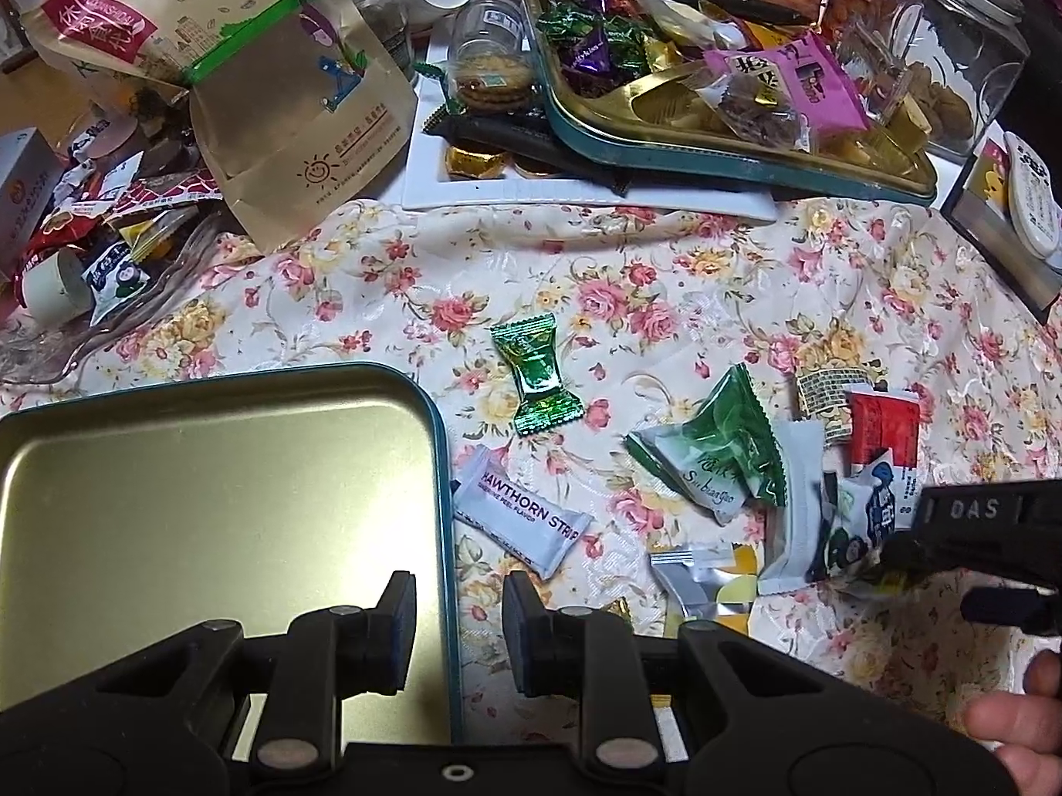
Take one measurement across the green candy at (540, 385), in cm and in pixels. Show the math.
Actual size ≈ 5.8 cm
Opposite edges: (525, 319), (551, 429)
Apparent size = √((551 − 525)² + (429 − 319)²) = 113 px
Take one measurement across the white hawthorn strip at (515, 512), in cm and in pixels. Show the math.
Actual size ≈ 6.5 cm
Opposite edges: (457, 472), (570, 550)
Apparent size = √((570 − 457)² + (550 − 472)²) = 137 px
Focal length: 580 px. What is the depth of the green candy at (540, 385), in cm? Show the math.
Depth = focal length × actual size ÷ apparent size = 580 × 5.8 ÷ 113 = 29.8 cm
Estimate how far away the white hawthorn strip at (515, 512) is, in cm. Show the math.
Depth = focal length × actual size ÷ apparent size = 580 × 6.5 ÷ 137 = 27.5 cm
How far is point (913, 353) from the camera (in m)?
0.263
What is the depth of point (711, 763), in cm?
5.5
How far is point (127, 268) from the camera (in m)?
0.309
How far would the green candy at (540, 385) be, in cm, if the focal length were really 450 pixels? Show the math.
Depth = focal length × actual size ÷ apparent size = 450 × 5.8 ÷ 113 = 23.1 cm
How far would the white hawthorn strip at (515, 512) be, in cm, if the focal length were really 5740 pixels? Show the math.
Depth = focal length × actual size ÷ apparent size = 5740 × 6.5 ÷ 137 = 272.3 cm
